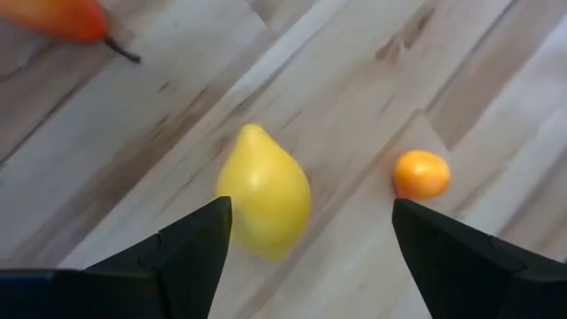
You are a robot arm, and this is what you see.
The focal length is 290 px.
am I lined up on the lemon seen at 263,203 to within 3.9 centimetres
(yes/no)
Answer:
yes
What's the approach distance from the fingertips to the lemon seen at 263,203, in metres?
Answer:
0.010 metres
